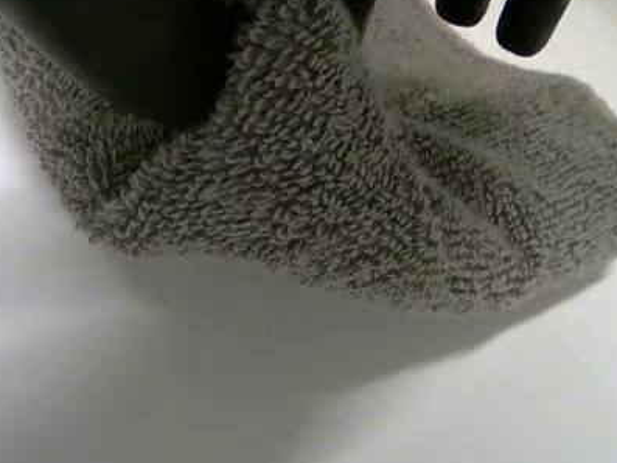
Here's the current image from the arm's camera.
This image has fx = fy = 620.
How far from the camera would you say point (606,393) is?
Approx. 19.7 cm
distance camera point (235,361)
Approx. 15.7 cm
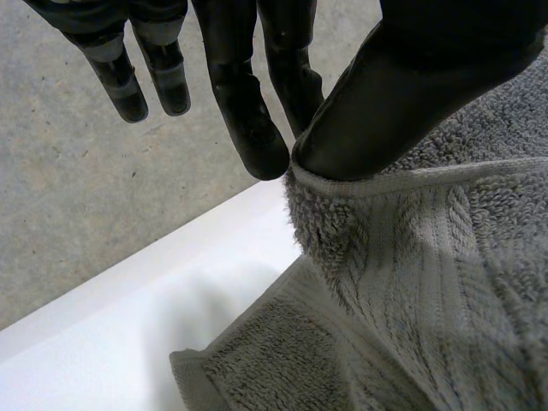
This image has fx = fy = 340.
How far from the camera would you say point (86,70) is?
Approx. 43.8 cm
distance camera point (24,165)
Approx. 41.8 cm
